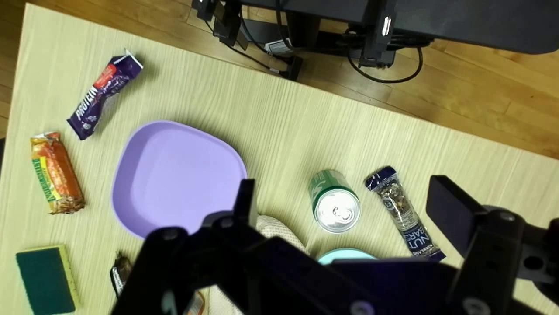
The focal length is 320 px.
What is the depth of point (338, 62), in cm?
113.4
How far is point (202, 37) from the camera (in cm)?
116.6
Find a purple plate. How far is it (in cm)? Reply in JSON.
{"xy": [181, 171], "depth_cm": 47.9}
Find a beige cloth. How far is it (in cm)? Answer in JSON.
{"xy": [270, 228], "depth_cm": 43.8}
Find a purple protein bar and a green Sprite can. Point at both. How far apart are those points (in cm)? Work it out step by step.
Purple protein bar: pixel (123, 69), depth ≈ 43.3 cm
Green Sprite can: pixel (336, 207), depth ≈ 36.9 cm
Offset in the image plane ≈ 33.0 cm
Depth offset = 43.3 − 36.9 = 6.4 cm
Total distance = √(offset in the image plane² + depth offset²) = √(33.0² + 6.4²) = 33.6 cm
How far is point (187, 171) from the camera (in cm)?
47.8
